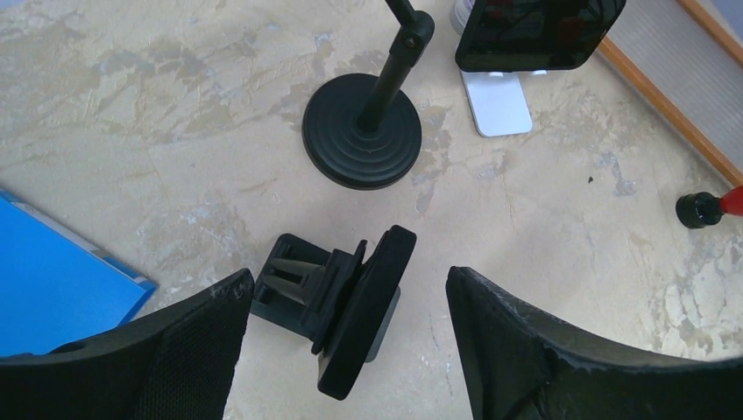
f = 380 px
Between the blue folder at pixel column 52, row 280 and the small black wedge stand at pixel column 294, row 283, the end-of-arm tool is nearest to the small black wedge stand.
